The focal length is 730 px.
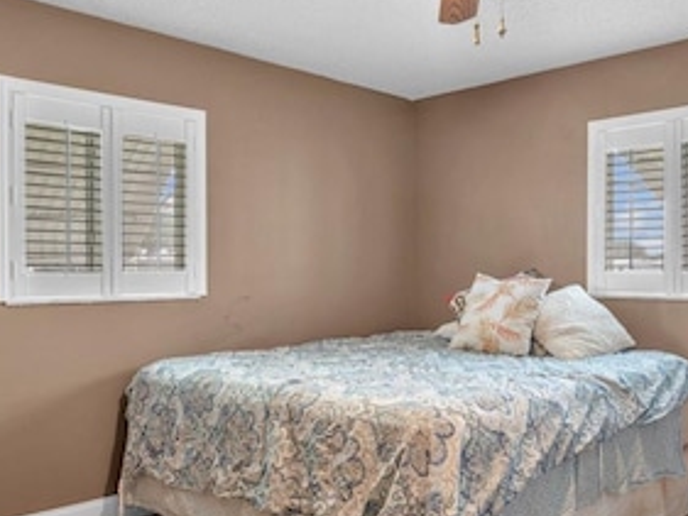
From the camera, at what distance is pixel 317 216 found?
430 centimetres

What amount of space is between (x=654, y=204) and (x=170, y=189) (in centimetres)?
241

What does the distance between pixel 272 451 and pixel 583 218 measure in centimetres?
219

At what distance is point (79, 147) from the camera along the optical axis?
343cm

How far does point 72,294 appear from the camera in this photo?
339 cm

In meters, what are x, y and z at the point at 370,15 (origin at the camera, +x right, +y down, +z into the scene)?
(0.14, -1.09, 3.30)

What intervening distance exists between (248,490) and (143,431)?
84 cm

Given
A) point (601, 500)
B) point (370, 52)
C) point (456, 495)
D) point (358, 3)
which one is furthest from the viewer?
point (370, 52)

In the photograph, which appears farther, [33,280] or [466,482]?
[33,280]

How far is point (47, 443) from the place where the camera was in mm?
3318

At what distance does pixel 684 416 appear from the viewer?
10.5 ft

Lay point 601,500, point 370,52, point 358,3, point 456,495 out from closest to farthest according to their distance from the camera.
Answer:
point 456,495 < point 601,500 < point 358,3 < point 370,52

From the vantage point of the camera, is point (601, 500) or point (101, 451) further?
point (101, 451)

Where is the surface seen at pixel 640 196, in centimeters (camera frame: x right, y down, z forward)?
(152, -31, 358)

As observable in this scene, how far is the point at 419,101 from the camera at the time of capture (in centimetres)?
482

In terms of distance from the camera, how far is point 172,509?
3167 mm

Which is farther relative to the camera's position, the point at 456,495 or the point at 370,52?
the point at 370,52

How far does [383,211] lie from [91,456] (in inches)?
86.3

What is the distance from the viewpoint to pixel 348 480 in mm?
2205

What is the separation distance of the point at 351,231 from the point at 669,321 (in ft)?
6.32

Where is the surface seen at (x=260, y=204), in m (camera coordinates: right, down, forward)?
(-0.43, -0.29, 4.04)

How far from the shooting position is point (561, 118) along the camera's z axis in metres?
3.94

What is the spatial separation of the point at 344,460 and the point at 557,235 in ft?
7.28
